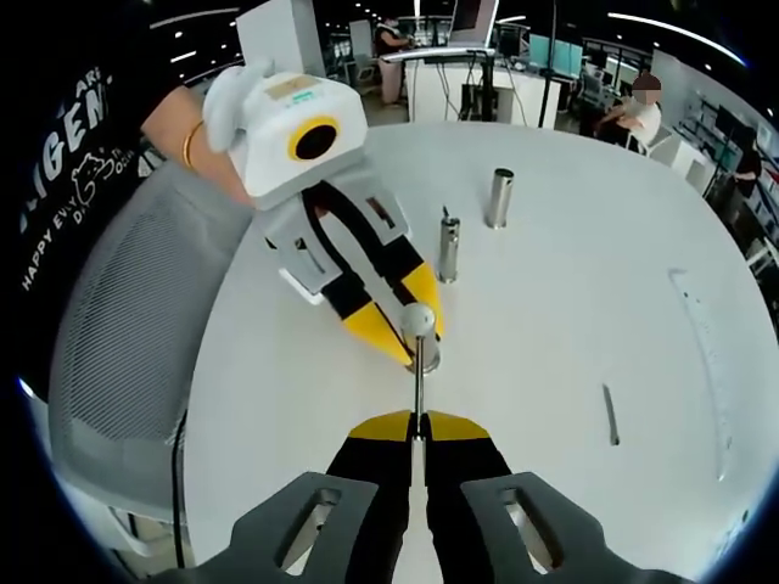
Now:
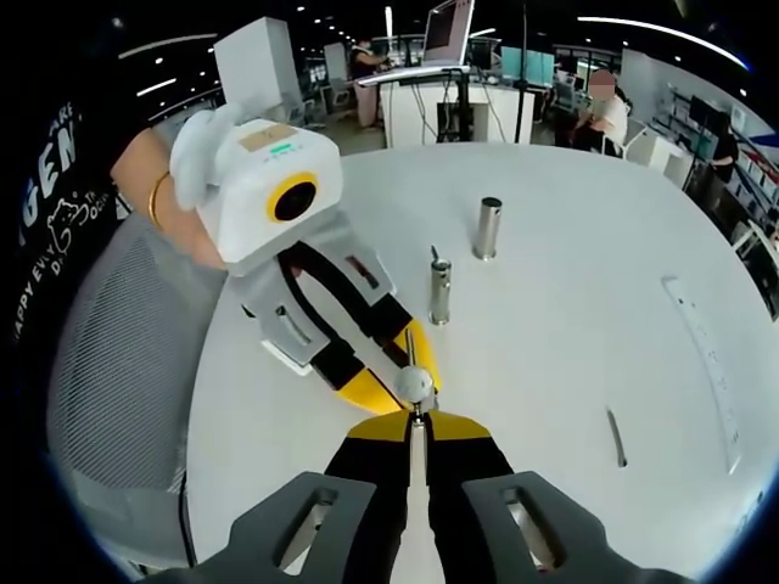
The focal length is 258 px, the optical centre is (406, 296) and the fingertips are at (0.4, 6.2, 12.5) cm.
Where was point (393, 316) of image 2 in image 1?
[405, 257]
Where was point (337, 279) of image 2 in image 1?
[356, 217]
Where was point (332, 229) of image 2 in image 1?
[355, 171]
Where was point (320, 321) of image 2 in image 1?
[336, 255]
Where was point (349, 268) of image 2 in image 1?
[369, 209]
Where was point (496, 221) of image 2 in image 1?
[507, 192]
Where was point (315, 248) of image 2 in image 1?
[337, 188]
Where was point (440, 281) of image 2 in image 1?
[448, 237]
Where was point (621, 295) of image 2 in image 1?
[626, 279]
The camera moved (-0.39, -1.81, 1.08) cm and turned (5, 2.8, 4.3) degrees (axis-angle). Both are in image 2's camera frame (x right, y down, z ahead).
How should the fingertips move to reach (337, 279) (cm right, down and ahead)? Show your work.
Match in image 1: (356, 217)
Lens distortion: too large to triangulate
Estimated depth ≈ 15.0 cm
Right of the camera = (x − centre x) × depth / focal length = (337 − 406) × 15.0 / 258 = -4.0 cm
Down from the camera = (y − centre y) × depth / focal length = (279 − 296) × 15.0 / 258 = -1.0 cm
Offset = (right, down, depth) − fingertips = (-4.0, -1.0, 15.0) − (0.4, 6.2, 12.5) = (-4.4, -7.2, 2.5) cm
Would the fingertips close on that exact spot? no
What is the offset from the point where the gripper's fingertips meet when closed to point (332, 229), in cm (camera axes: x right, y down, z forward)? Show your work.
Match in image 1: (355, 171)
Lens distortion: too large to triangulate
Estimated depth ≈ 15.1 cm
Right of the camera ≈ -4.5 cm
Down from the camera ≈ -4.1 cm
Offset = (right, down, depth) − fingertips = (-4.5, -4.1, 15.1) − (0.4, 6.2, 12.5) = (-4.9, -10.3, 2.6) cm
Would the fingertips close on that exact spot? no
